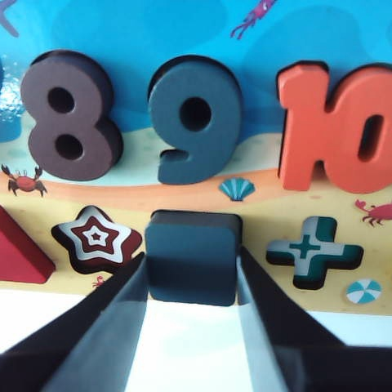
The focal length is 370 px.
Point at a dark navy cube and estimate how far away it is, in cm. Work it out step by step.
Position in the image: (193, 258)
Edges: (187, 303), (195, 211)
Apparent size = √((195 − 187)² + (303 − 211)²) = 92 px
Real size ≈ 3.1 cm
Distance = focal length × real size ÷ apparent size = 370 × 3.1 ÷ 92 = 12.5 cm
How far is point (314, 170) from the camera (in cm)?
12.3
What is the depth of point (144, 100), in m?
0.116
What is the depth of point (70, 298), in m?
0.171
